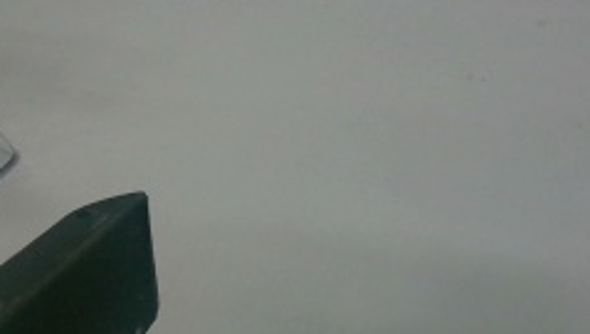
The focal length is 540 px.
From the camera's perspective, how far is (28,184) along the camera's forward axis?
0.25 metres

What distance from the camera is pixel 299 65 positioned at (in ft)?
0.86

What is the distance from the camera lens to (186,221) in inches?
8.51

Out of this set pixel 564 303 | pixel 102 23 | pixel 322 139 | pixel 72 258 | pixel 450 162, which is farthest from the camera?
pixel 102 23

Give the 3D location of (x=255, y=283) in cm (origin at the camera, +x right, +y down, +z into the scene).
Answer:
(-1.4, 4.1, 19.2)

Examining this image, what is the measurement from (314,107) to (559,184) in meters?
0.11

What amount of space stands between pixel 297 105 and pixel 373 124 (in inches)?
1.49

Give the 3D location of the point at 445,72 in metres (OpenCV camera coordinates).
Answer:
(0.070, -0.043, 0.242)

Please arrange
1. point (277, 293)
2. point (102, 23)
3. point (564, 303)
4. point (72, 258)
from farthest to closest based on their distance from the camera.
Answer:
point (102, 23)
point (277, 293)
point (564, 303)
point (72, 258)

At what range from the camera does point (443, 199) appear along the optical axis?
200mm

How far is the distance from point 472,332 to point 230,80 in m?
0.16

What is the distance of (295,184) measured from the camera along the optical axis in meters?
0.22

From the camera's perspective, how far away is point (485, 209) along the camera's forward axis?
19.3 cm

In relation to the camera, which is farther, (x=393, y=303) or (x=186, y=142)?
(x=186, y=142)

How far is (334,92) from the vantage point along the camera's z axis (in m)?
0.25

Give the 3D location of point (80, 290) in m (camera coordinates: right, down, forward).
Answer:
(-0.029, 0.017, 0.076)

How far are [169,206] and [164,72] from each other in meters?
0.09

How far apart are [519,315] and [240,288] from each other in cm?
9.5

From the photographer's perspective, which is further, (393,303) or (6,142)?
(6,142)

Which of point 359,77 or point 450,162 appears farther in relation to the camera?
point 359,77

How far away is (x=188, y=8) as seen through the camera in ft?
1.03

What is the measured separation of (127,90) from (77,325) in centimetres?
21.5

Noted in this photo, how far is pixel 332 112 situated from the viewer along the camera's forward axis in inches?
9.43
